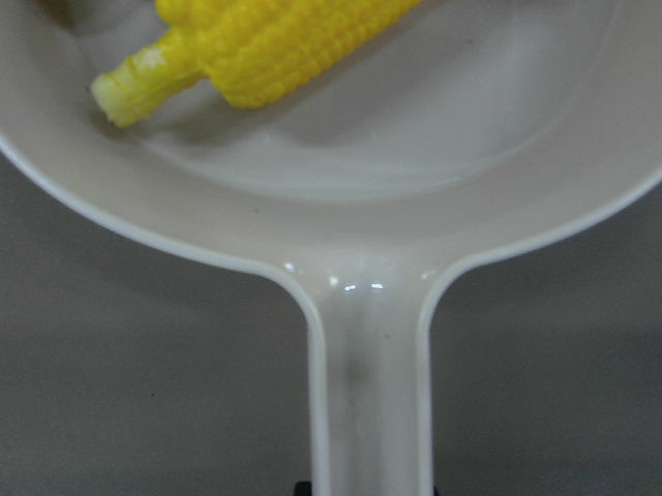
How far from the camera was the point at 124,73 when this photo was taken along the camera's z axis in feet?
0.474

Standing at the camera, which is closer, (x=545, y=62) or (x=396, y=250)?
(x=396, y=250)

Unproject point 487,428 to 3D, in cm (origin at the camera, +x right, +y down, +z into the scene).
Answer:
(6.8, 7.7, 21.0)

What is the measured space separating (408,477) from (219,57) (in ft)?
0.424

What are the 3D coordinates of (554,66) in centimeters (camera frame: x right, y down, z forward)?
(8.5, -7.0, 18.2)

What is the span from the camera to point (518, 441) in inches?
8.39

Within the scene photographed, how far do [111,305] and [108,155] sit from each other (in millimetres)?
60

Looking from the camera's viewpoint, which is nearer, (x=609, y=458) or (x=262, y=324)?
(x=262, y=324)

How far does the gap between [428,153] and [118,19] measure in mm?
119

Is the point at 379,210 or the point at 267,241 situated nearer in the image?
the point at 267,241

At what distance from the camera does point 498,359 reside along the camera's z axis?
20.2 cm

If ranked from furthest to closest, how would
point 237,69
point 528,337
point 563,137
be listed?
1. point 528,337
2. point 563,137
3. point 237,69

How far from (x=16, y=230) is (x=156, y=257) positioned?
0.164ft

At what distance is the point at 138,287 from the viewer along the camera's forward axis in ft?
0.596

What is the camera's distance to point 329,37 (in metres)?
0.146

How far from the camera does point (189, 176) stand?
16.8 cm

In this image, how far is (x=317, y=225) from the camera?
162 mm

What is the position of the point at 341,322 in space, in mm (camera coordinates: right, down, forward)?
(3, 21, 141)

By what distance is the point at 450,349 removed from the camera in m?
0.199

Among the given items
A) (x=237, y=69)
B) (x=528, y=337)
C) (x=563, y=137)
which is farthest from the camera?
(x=528, y=337)

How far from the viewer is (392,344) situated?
137mm

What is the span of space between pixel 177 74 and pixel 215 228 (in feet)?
0.154

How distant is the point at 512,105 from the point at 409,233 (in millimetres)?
72
